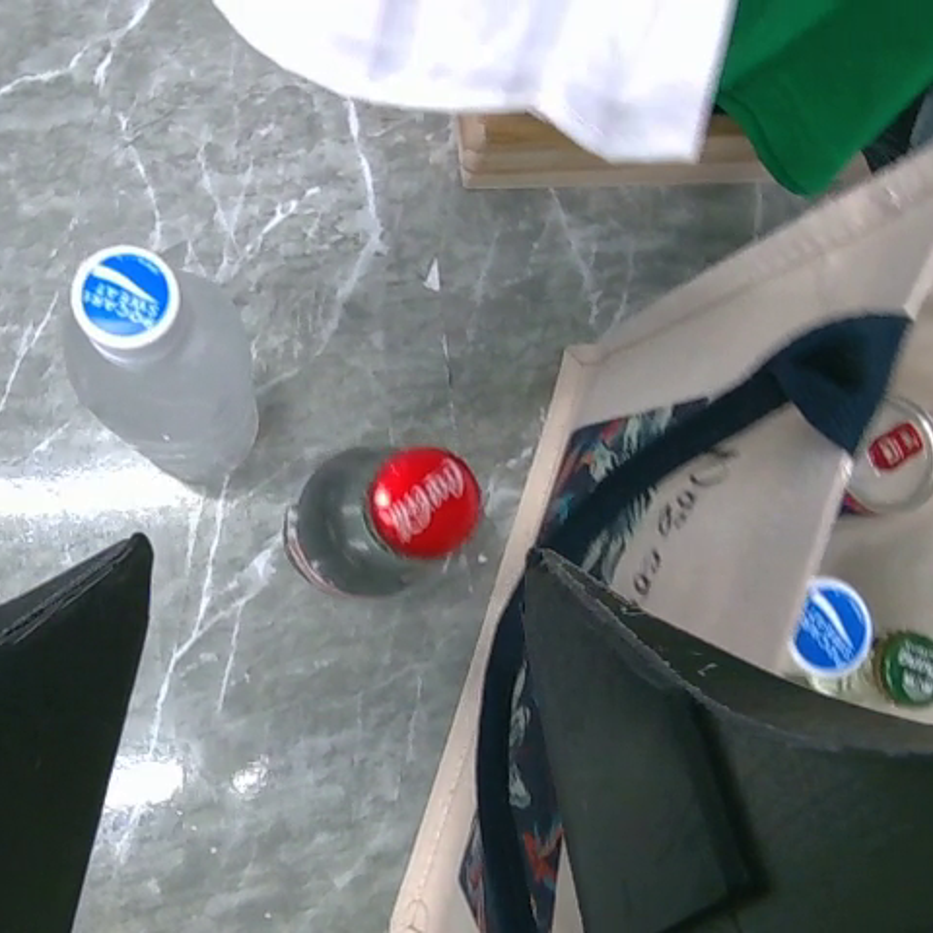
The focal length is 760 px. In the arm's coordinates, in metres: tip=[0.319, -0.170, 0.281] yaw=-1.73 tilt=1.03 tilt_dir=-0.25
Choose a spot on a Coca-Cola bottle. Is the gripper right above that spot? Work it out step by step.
Coca-Cola bottle: pixel (380, 516)
Spot straight below the gripper: (282, 574)
Gap right in the picture ≈ 0.012 m
Gap up in the picture ≈ 0.011 m
Picture right, in the arm's axes = (cos(yaw), sin(yaw)) = (cos(-1.73), sin(-1.73)) = (-0.159, -0.987)
Picture up, in the arm's axes = (-sin(yaw), cos(yaw)) = (0.987, -0.159)
Move = gap right × picture right + gap up × picture up = 0.012 × (-0.159, -0.987) + 0.011 × (0.987, -0.159) = (0.009, -0.014) m
Goal = tip + move = (0.319, -0.170) + (0.009, -0.014) = (0.328, -0.184) m
Distance to move = √(0.009² + (-0.014)²) = 0.017 m
Lined up (within 0.02 m)? 0.017 < 0.02, so yes
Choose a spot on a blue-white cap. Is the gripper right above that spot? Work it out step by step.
Blue-white cap: pixel (832, 632)
Spot straight below the gripper: (282, 574)
Gap right in the picture ≈ 0.154 m
Gap up in the picture ≈ -0.017 m
Picture right, in the arm's axes = (cos(yaw), sin(yaw)) = (cos(-1.73), sin(-1.73)) = (-0.159, -0.987)
Picture up, in the arm's axes = (-sin(yaw), cos(yaw)) = (0.987, -0.159)
Move = gap right × picture right + gap up × picture up = 0.154 × (-0.159, -0.987) + (-0.017) × (0.987, -0.159) = (-0.041, -0.149) m
Goal = tip + move = (0.319, -0.170) + (-0.041, -0.149) = (0.278, -0.319) m
Distance to move = √((-0.041)² + (-0.149)²) = 0.155 m
Lined up (within 0.02 m)? 0.155 ≥ 0.02, so no
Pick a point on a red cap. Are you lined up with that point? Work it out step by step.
Red cap: pixel (422, 494)
Spot straight below the gripper: (282, 574)
Gap right in the picture ≈ 0.022 m
Gap up in the picture ≈ 0.017 m
Picture right, in the arm's axes = (cos(yaw), sin(yaw)) = (cos(-1.73), sin(-1.73)) = (-0.159, -0.987)
Picture up, in the arm's axes = (-sin(yaw), cos(yaw)) = (0.987, -0.159)
Move = gap right × picture right + gap up × picture up = 0.022 × (-0.159, -0.987) + 0.017 × (0.987, -0.159) = (0.013, -0.024) m
Goal = tip + move = (0.319, -0.170) + (0.013, -0.024) = (0.332, -0.194) m
Distance to move = √(0.013² + (-0.024)²) = 0.027 m
Lined up (within 0.02 m)? 0.027 ≥ 0.02, so no
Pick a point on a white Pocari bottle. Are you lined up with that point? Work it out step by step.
White Pocari bottle: pixel (156, 341)
Spot straight below the gripper: (282, 574)
Gap right in the picture ≈ -0.045 m
Gap up in the picture ≈ 0.063 m
Picture right, in the arm's axes = (cos(yaw), sin(yaw)) = (cos(-1.73), sin(-1.73)) = (-0.159, -0.987)
Picture up, in the arm's axes = (-sin(yaw), cos(yaw)) = (0.987, -0.159)
Move = gap right × picture right + gap up × picture up = -0.045 × (-0.159, -0.987) + 0.063 × (0.987, -0.159) = (0.069, 0.034) m
Goal = tip + move = (0.319, -0.170) + (0.069, 0.034) = (0.388, -0.136) m
Distance to move = √(0.069² + 0.034²) = 0.077 m
Lined up (within 0.02 m)? 0.077 ≥ 0.02, so no
